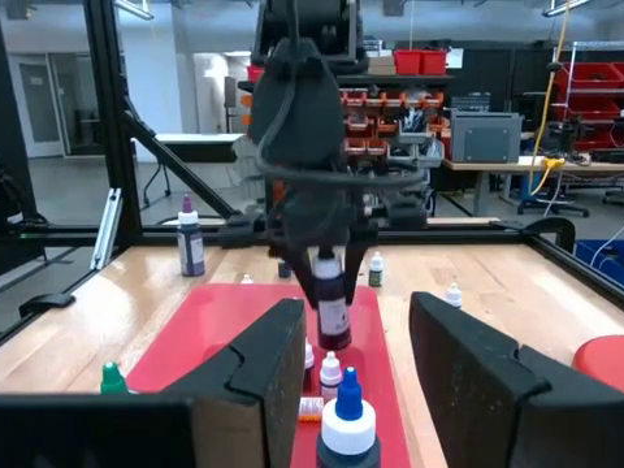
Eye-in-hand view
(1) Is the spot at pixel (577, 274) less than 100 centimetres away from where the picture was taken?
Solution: yes
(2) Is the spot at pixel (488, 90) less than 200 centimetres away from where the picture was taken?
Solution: no
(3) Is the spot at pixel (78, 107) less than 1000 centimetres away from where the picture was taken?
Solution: yes
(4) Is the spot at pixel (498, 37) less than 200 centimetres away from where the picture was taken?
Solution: no
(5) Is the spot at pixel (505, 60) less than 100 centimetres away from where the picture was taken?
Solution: no
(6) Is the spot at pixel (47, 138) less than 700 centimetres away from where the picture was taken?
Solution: yes
